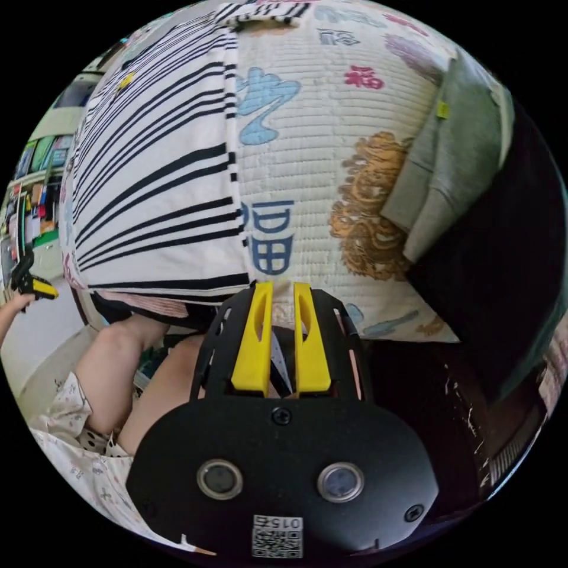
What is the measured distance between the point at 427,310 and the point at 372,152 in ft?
0.913

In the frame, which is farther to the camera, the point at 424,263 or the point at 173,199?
the point at 173,199

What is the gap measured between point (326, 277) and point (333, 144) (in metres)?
0.196

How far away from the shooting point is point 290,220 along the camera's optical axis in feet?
0.747

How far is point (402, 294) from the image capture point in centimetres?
24.2

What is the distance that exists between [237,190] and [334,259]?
0.575 ft

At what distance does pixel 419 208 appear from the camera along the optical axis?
0.157 metres

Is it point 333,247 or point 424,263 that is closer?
point 424,263

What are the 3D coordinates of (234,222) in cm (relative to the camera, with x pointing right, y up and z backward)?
(-7.7, 10.3, -23.5)

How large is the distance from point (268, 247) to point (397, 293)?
226mm

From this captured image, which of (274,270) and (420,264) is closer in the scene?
(420,264)

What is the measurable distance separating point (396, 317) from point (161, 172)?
0.482 meters

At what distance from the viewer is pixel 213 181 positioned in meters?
0.204

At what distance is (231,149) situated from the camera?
182 millimetres

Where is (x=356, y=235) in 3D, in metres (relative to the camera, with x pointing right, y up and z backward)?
(0.102, 0.079, -0.220)

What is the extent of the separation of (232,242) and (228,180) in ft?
0.312

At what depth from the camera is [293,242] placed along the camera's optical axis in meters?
0.241

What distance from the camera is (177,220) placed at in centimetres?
23.8

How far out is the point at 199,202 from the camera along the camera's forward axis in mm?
221

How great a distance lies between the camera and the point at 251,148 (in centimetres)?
18.5

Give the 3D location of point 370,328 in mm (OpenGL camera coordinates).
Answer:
(158, -68, -283)
